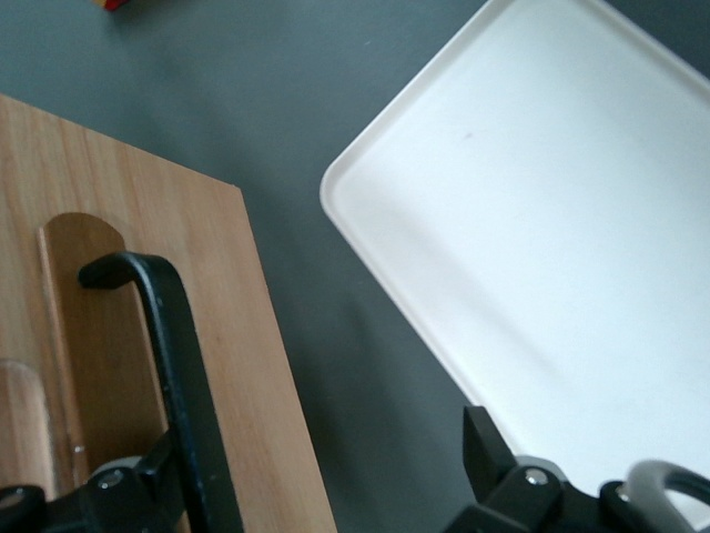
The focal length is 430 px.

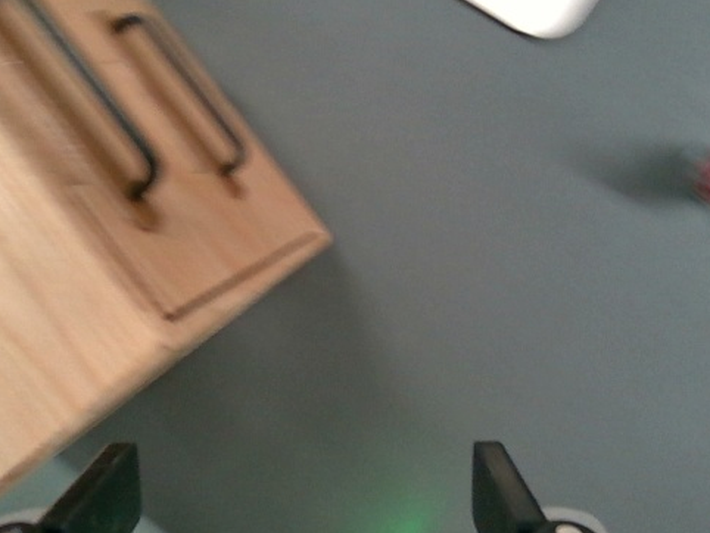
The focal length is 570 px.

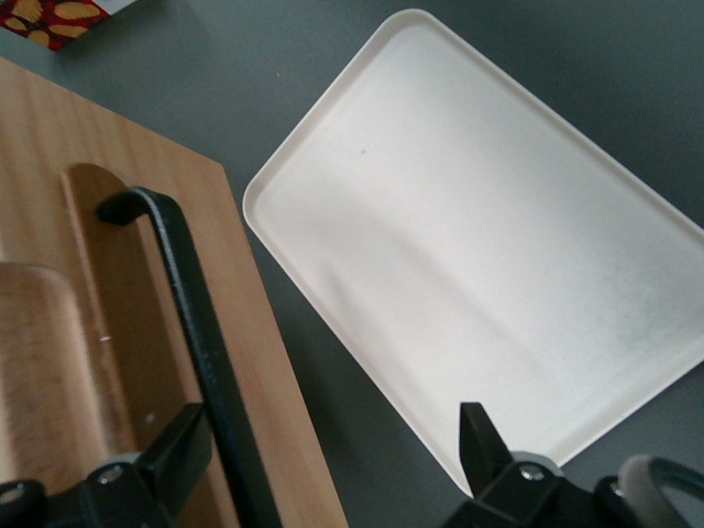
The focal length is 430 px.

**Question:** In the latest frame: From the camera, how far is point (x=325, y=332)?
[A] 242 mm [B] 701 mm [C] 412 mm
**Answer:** C

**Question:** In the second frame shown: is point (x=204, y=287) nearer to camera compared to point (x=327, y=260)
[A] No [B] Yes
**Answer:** B

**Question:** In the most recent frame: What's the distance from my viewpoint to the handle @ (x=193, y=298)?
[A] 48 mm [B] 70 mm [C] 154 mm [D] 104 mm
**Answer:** C

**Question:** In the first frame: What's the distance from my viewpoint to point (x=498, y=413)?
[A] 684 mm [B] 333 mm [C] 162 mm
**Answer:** B

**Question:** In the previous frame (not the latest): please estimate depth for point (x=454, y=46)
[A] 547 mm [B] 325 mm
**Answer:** A

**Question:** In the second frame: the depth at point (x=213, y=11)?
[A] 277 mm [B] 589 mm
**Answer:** B

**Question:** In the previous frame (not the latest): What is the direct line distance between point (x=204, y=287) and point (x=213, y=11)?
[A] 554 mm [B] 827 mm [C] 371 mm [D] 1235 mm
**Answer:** C

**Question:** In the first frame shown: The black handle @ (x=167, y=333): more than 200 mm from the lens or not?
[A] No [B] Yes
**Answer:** A

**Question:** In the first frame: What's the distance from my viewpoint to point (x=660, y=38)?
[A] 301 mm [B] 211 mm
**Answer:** A

